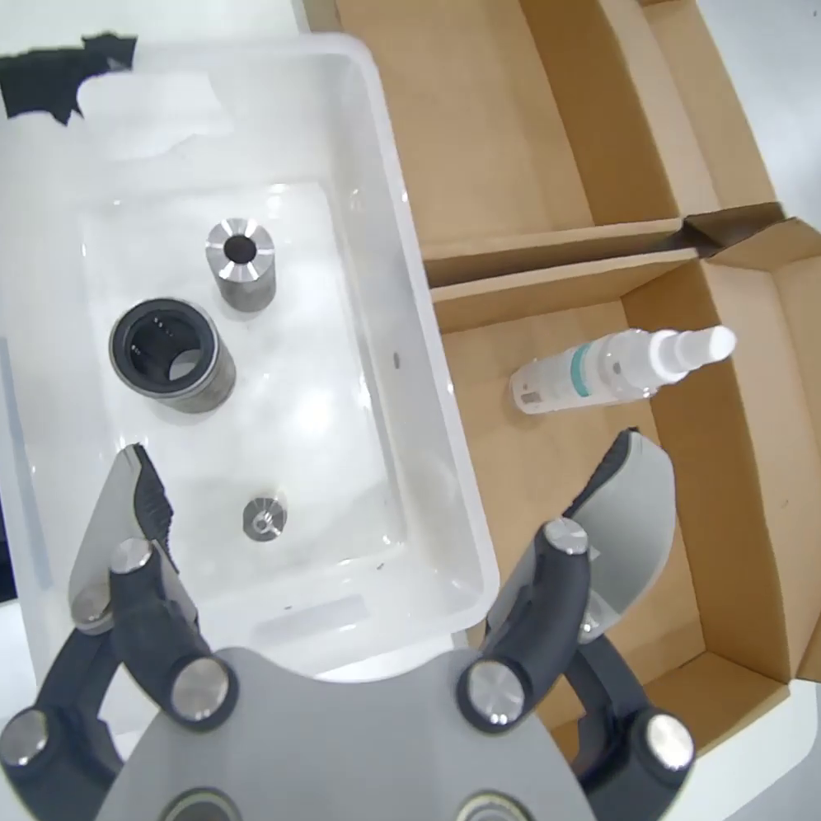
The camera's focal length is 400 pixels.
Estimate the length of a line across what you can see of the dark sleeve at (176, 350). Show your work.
Real span ≈ 4.9 cm
Opposite edges: (150, 398), (199, 310)
Span in the image = √((199 - 150)² + (398 - 310)²) = 101 px
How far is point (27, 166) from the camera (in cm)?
20.6
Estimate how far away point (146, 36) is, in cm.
27.2
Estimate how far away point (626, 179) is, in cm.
28.6
